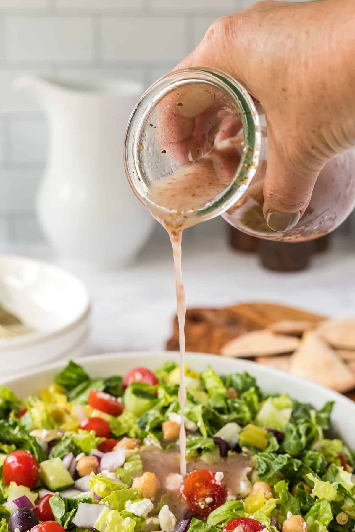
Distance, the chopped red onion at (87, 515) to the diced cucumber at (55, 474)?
approx. 1.9 in
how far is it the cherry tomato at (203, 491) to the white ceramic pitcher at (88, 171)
approx. 21.0 in
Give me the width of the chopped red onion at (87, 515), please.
approx. 0.6 in
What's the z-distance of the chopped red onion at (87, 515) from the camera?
approx. 22.1 in
